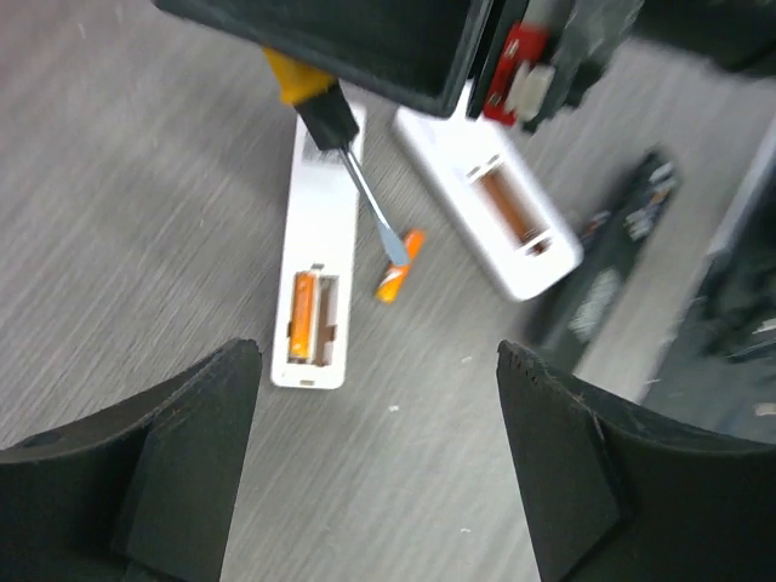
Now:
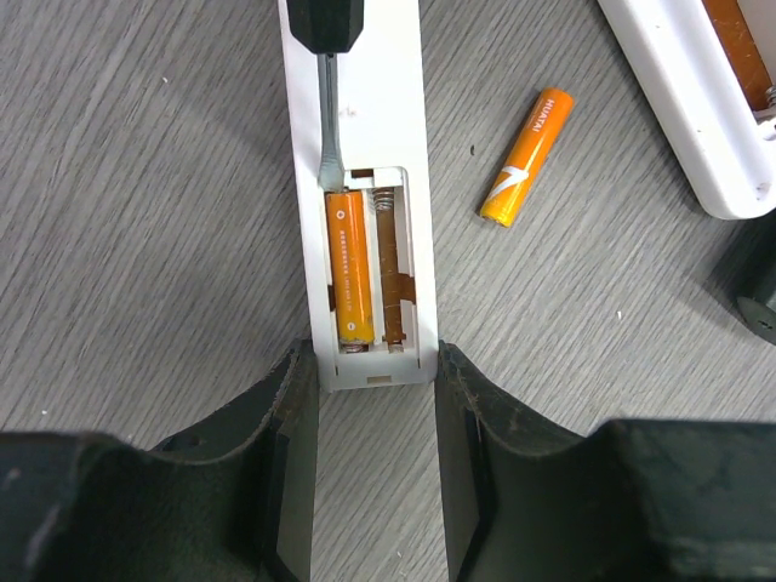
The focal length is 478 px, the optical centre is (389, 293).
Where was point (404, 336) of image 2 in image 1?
[325, 361]
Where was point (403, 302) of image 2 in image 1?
[327, 343]
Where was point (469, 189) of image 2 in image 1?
[370, 280]
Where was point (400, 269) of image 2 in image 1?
[329, 323]
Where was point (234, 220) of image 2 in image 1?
[235, 294]
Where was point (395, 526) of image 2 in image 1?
[323, 502]
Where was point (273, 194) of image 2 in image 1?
[258, 281]
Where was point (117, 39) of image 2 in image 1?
[183, 200]
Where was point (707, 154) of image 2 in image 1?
[497, 265]
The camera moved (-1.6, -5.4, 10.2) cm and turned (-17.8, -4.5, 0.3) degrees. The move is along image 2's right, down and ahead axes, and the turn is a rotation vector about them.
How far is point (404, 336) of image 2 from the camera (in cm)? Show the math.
Same point in image 1: (325, 361)
Lens distortion: small
Without the rotation = (325, 361) rotated by (17.8, 4.5, -0.3) degrees = (363, 211)
Shift in y = 211 - 336 = -125 px
Pixels from centre = 211 - 293 = -82 px
Depth = (focal length * move down - pixels from centre * move ahead) / shift = (478 * (-5.4) - (-82) * 10.2) / (-125) = (-2581.2 - (-836.4)) / (-125) = -1744.8 / (-125) = 14.0 cm
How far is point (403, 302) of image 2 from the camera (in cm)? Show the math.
Same point in image 1: (327, 343)
Lens distortion: small
Without the rotation = (327, 343) rotated by (17.8, 4.5, -0.3) degrees = (364, 193)
Shift in y = 193 - 302 = -109 px
Pixels from centre = 193 - 293 = -100 px
Depth = (focal length * move down - pixels from centre * move ahead) / shift = (478 * (-5.4) - (-100) * 10.2) / (-109) = (-2581.2 - (-1020)) / (-109) = -1561.2 / (-109) = 14.3 cm
